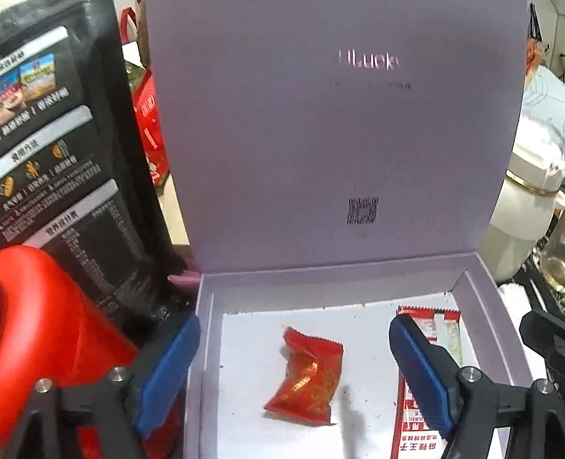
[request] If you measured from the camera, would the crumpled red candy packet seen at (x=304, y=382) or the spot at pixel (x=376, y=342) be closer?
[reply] The crumpled red candy packet seen at (x=304, y=382).
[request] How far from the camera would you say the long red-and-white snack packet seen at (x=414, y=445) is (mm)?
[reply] Maybe 137 millimetres.
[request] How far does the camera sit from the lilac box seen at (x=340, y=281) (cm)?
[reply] Roughly 20.6 centimetres.
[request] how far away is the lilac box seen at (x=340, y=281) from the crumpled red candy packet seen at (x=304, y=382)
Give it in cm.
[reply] Estimated: 7.8 centimetres.
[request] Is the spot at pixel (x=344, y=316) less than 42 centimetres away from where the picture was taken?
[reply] Yes
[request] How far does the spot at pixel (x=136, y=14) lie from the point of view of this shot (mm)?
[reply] Approximately 428 millimetres.
